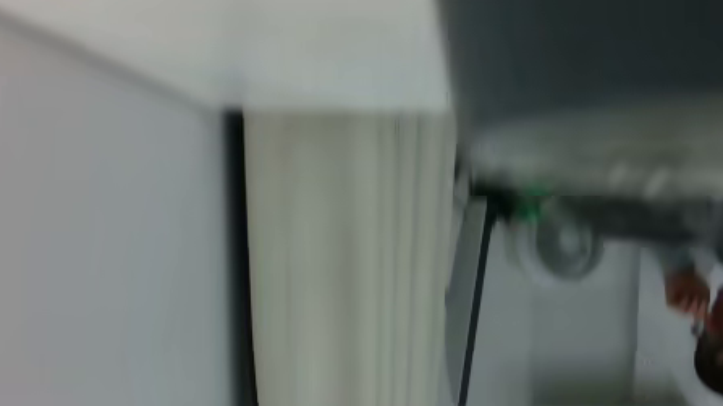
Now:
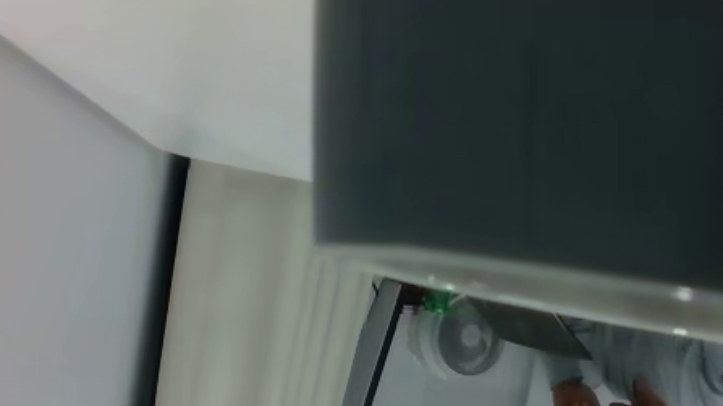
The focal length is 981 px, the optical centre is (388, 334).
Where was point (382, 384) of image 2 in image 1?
[487, 300]
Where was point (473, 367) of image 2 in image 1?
[577, 270]
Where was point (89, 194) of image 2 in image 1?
[148, 164]
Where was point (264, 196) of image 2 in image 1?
[325, 133]
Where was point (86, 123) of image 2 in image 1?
[131, 92]
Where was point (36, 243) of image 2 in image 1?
[103, 222]
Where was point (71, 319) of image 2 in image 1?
[155, 291]
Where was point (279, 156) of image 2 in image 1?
[329, 89]
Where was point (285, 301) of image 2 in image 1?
[365, 237]
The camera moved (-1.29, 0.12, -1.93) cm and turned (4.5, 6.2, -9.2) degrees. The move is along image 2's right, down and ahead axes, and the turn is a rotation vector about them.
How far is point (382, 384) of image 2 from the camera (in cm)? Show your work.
Match in image 1: (487, 300)
Lens distortion: small
Without the rotation = (487, 300) rotated by (-4.5, -6.2, 9.2) degrees = (379, 385)
Shift in x = 379 - 382 = -3 px, too small to triangulate
Estimated depth ≈ 320.6 cm
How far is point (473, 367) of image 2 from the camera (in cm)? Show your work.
Match in image 1: (577, 270)
Lens distortion: small
Without the rotation = (577, 270) rotated by (-4.5, -6.2, 9.2) degrees = (471, 369)
Shift in x = 471 - 473 = -2 px, too small to triangulate
Estimated depth ≈ 299.4 cm
